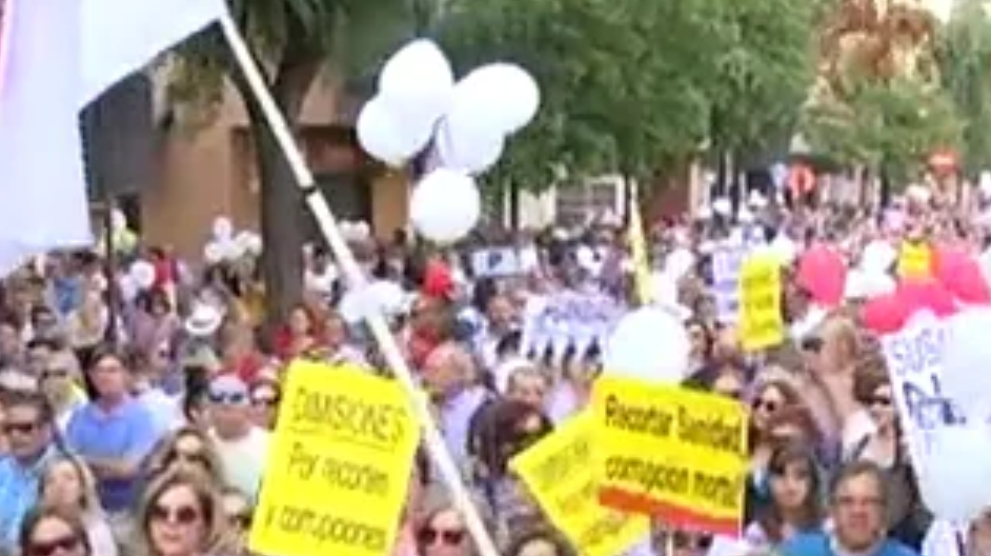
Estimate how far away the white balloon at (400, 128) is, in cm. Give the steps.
Edges: (357, 114), (427, 146)
Real size ≈ 25.7 cm
Size in the image = sqrt((427 - 357)^2 + (146 - 114)^2) = 77 px
Focal length ≈ 2620 px
Depth = focal length * real size / size in the image = 2620 * 25.7 / 77 = 874.5 cm
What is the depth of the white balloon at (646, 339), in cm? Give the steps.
Edges: (603, 346), (692, 346)
Real size ≈ 28.6 cm
Size in the image = 692 - 603 = 89 px
Depth = focal length * real size / size in the image = 2620 * 28.6 / 89 = 841.9 cm
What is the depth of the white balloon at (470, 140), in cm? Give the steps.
Edges: (437, 128), (499, 159)
Real size ≈ 23.3 cm
Size in the image = sqrt((499 - 437)^2 + (159 - 128)^2) = 69 px
Depth = focal length * real size / size in the image = 2620 * 23.3 / 69 = 884.7 cm
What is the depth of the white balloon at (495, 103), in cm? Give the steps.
Edges: (451, 99), (541, 99)
Real size ≈ 30.1 cm
Size in the image = 541 - 451 = 90 px
Depth = focal length * real size / size in the image = 2620 * 30.1 / 90 = 876.2 cm
